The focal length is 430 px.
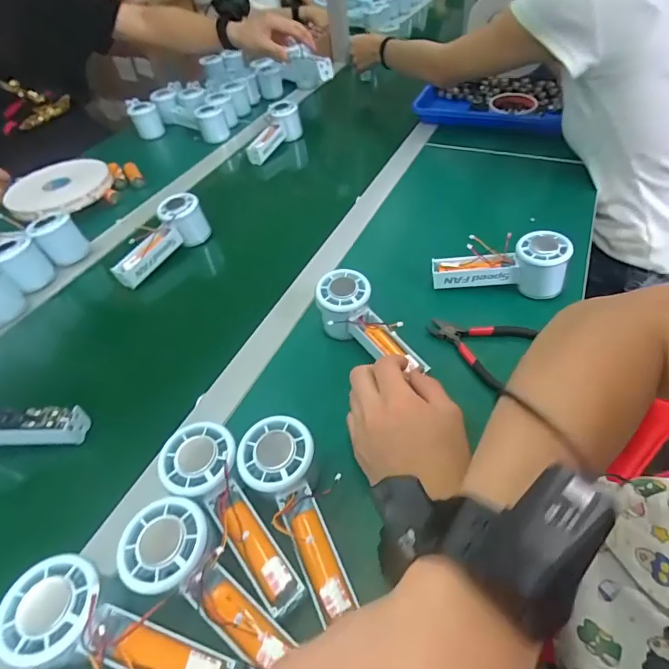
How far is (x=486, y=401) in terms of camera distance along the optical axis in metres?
0.404

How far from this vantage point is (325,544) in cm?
31.9

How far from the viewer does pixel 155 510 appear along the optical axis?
32.3 cm

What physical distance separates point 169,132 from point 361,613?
98.5 centimetres

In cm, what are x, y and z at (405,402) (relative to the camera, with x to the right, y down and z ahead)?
(5.5, 5.1, 32.6)

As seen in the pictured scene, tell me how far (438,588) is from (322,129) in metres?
1.220

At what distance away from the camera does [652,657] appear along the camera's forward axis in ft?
1.231

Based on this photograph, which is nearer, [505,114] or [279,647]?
[279,647]

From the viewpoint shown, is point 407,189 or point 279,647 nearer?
point 279,647

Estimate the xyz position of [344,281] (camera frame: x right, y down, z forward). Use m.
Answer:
(0.013, -0.057, 0.453)

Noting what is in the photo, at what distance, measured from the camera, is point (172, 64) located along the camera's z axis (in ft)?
5.052

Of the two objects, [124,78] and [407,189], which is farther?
[124,78]

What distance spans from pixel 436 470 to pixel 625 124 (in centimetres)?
53.9

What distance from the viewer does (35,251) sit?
1.974 feet

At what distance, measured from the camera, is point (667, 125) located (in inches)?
20.16

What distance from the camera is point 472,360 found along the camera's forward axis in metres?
0.425

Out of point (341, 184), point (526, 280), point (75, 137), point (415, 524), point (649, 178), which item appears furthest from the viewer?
point (75, 137)

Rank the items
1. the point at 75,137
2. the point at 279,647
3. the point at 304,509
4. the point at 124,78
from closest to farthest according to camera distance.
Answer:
the point at 279,647 < the point at 304,509 < the point at 75,137 < the point at 124,78

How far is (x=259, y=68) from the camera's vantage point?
0.979m

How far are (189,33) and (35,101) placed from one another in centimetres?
34.8

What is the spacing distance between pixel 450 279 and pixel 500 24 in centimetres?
38.4

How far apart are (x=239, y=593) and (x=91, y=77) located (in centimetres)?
194.9

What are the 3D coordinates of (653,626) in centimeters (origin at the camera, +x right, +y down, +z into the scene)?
(29.7, 27.0, 39.1)
